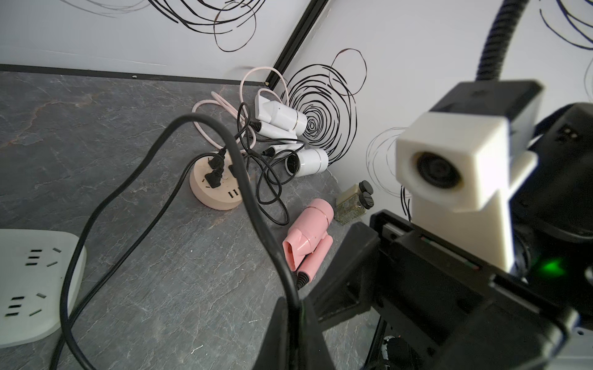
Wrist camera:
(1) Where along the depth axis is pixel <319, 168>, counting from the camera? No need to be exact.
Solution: approx. 23 inches
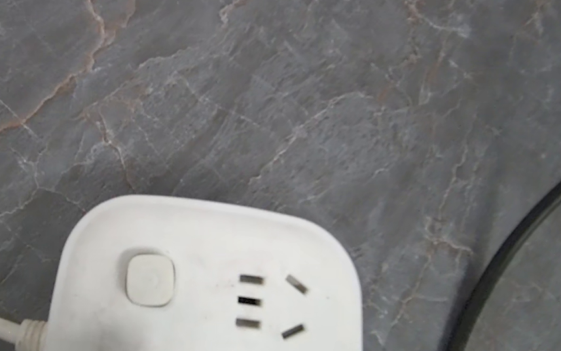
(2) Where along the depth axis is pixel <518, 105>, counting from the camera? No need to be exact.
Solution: approx. 9 inches
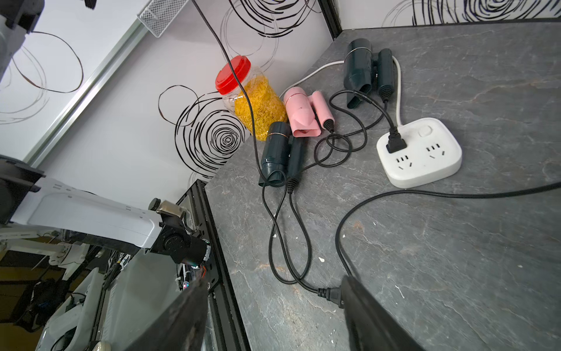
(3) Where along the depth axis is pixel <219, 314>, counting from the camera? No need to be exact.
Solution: approx. 16 inches
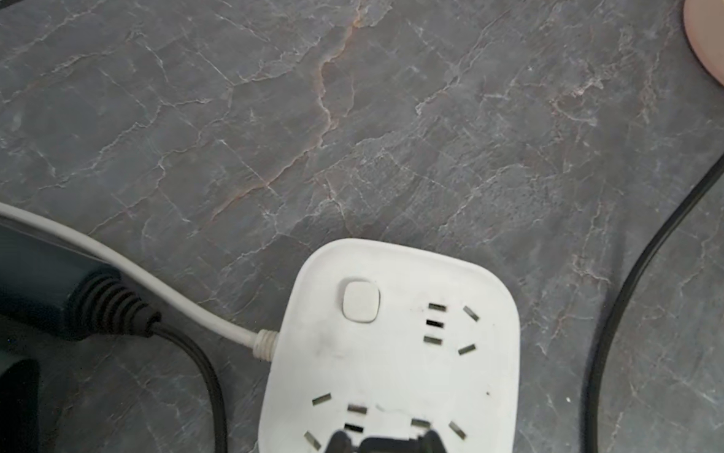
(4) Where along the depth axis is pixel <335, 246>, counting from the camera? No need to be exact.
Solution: approx. 7 inches
